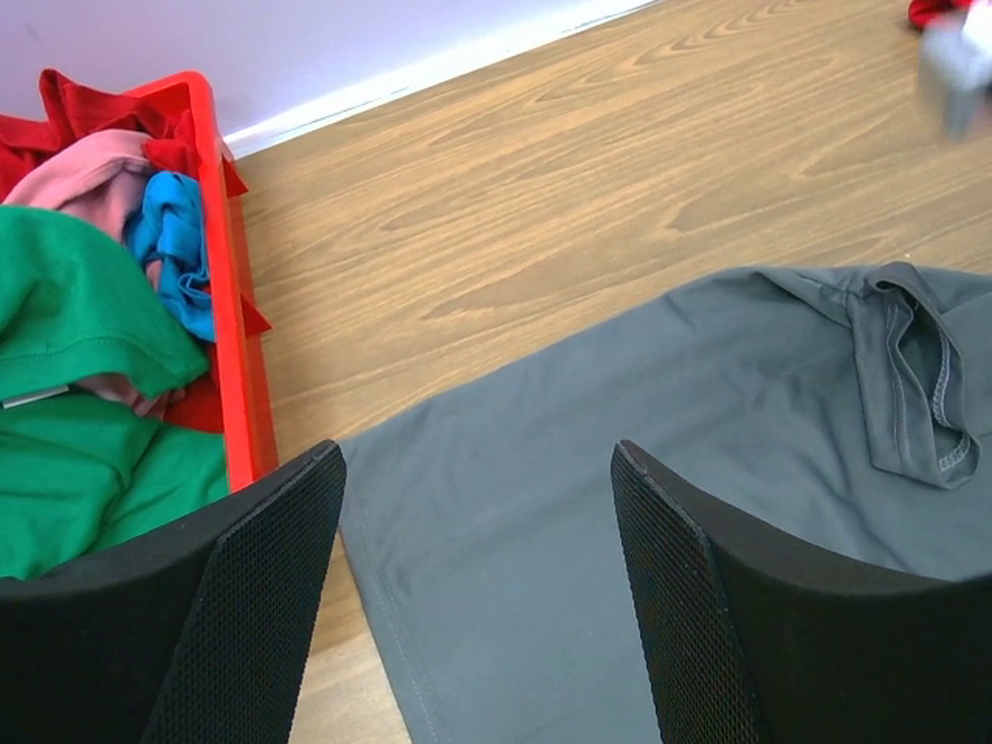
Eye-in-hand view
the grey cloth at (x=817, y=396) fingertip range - 29.4 centimetres
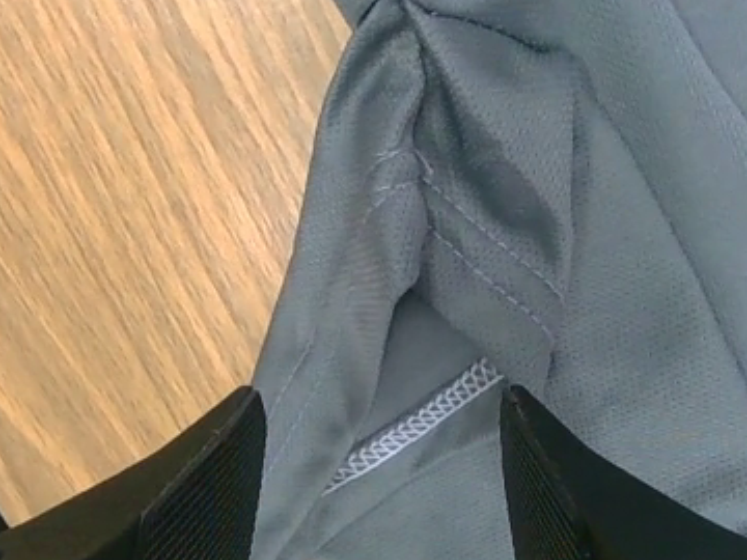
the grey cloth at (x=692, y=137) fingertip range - 7.9 centimetres
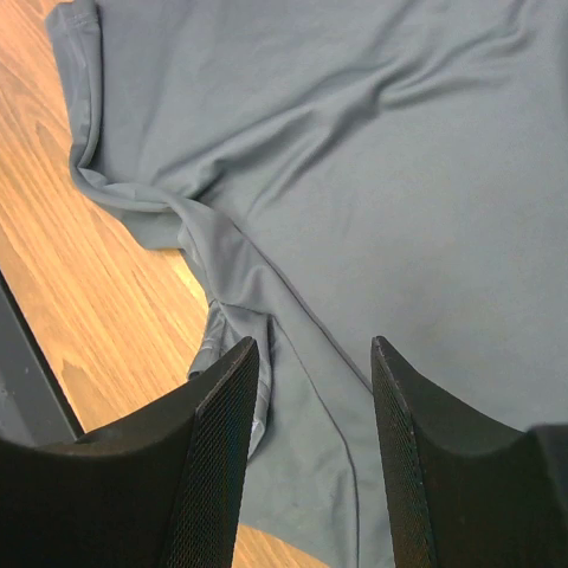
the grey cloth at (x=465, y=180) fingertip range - 17.2 centimetres
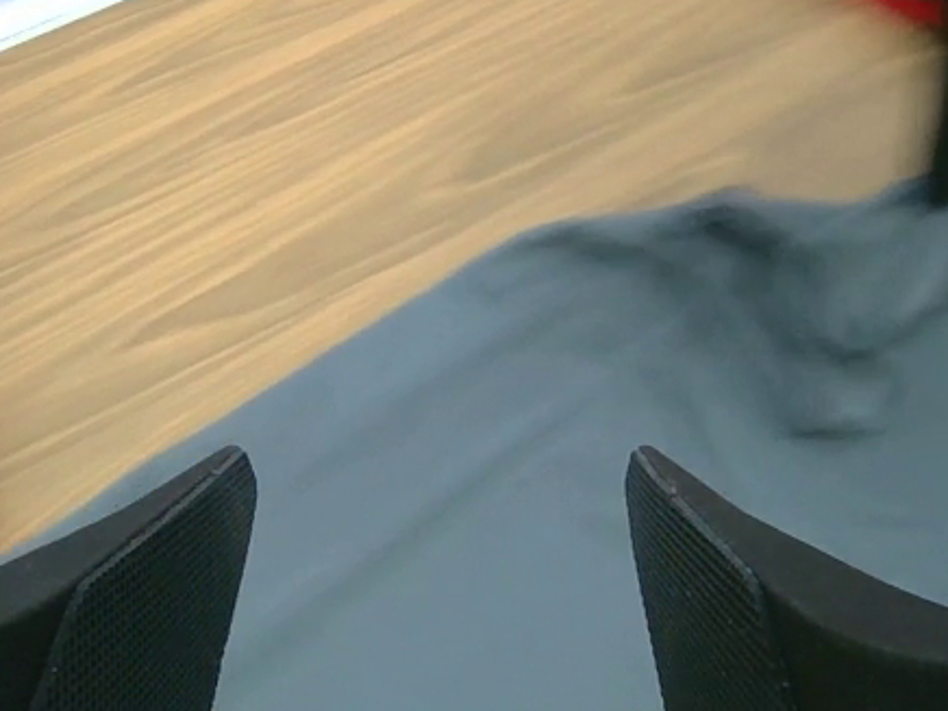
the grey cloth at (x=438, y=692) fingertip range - 22.4 centimetres
